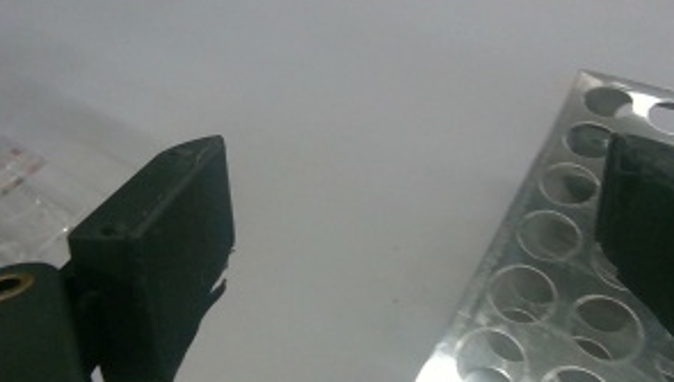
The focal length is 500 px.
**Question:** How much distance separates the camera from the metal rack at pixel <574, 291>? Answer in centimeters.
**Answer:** It's 14.4 cm away.

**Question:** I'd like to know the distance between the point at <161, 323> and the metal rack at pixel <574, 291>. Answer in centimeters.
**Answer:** 11.9 cm or so.

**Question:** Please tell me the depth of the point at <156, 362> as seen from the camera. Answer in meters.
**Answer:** Its depth is about 0.075 m.

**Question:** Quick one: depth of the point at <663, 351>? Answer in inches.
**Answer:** Its depth is about 5.1 in.

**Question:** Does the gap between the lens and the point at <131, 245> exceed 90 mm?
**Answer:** No.

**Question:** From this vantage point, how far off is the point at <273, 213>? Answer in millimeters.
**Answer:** The camera is 277 mm from the point at <273, 213>.

